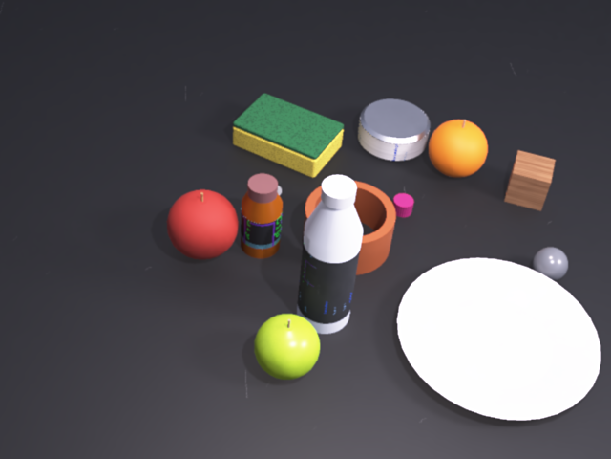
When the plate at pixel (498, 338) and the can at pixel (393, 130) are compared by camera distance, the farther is the can.
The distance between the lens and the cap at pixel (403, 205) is 99.0 cm.
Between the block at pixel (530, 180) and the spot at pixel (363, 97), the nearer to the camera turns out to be the block at pixel (530, 180).
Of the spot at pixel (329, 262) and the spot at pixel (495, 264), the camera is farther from the spot at pixel (495, 264).
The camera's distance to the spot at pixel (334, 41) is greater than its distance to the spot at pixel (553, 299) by 33.5 cm.
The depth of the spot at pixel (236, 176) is 102.8 cm.
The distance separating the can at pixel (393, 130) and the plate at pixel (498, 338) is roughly 29.8 cm.
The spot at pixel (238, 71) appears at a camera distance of 117.6 cm.
